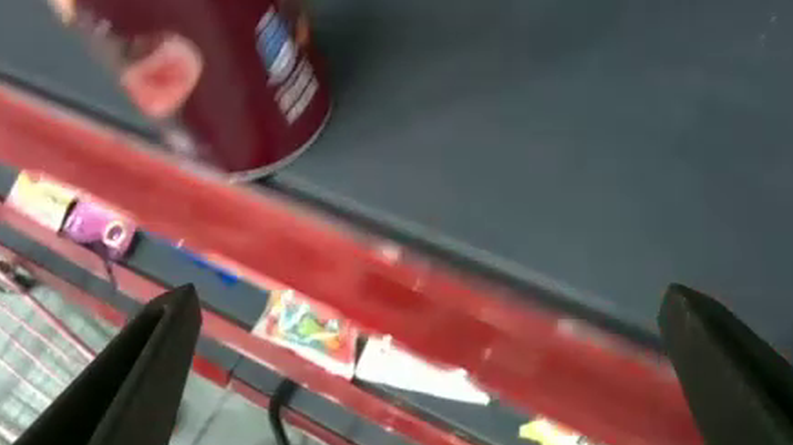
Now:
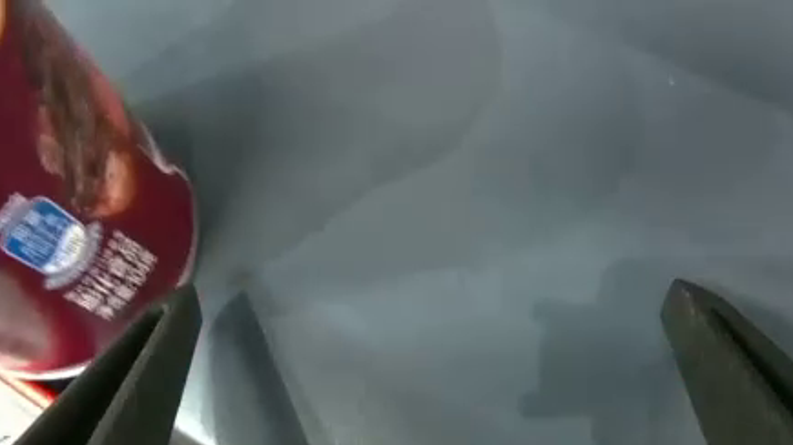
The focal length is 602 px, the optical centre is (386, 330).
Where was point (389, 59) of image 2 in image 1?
out of view
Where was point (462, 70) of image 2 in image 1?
out of view
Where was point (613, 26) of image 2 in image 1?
out of view
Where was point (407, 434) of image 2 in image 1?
[421, 163]
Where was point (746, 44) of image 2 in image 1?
out of view
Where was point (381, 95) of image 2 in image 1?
out of view
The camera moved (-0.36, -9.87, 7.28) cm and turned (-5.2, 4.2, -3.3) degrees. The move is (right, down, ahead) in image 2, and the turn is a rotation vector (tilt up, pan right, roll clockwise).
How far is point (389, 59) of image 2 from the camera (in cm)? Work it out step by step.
Same point in image 1: out of view, so can't triangulate
Estimated depth ≈ 15.9 cm
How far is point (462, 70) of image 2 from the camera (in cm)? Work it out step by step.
Same point in image 1: out of view, so can't triangulate
Estimated depth ≈ 15.5 cm
